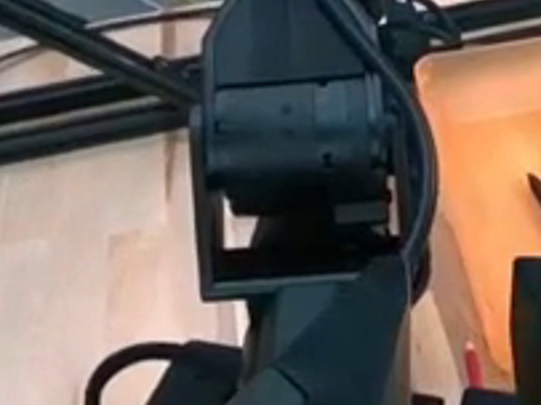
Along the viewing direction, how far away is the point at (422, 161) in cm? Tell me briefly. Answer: Roughly 31 cm.
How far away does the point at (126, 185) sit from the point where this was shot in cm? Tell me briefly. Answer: Close to 72 cm.
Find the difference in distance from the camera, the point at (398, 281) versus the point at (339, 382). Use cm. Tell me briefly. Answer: 2 cm farther.
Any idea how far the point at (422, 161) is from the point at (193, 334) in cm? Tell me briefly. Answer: 32 cm or so.
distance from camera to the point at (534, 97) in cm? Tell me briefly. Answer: Estimated at 69 cm.
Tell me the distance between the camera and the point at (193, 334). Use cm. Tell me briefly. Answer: 60 cm from the camera.
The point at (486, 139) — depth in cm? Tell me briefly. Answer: Depth: 68 cm.
